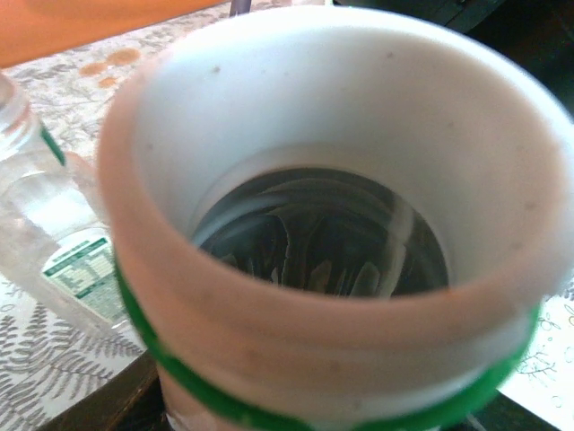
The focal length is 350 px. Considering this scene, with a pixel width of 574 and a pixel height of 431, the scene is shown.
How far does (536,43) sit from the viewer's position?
105 mm

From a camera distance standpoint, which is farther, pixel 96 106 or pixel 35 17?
pixel 35 17

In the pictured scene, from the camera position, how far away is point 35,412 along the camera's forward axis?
0.196 m

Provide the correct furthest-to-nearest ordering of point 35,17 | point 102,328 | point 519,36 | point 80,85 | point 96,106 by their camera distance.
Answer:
point 35,17 → point 80,85 → point 96,106 → point 102,328 → point 519,36

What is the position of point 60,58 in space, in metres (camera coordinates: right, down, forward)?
(-0.282, -0.193, 0.430)

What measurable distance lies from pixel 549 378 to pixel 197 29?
517mm

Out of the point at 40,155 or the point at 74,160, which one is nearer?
the point at 40,155

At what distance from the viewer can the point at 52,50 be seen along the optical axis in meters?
0.475

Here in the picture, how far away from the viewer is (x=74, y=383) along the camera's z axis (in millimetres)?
205

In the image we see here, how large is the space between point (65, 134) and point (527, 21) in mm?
378

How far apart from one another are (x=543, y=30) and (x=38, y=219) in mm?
195

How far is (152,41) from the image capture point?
17.82 inches

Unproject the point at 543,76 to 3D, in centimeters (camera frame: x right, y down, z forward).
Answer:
(8.0, -4.3, 10.8)

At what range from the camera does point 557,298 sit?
232mm

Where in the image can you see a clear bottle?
[45, 215]

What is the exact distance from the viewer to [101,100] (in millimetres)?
376

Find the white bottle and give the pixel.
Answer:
(341, 136)

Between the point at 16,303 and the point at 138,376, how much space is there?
0.777 ft

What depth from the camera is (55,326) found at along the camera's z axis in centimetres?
22.6
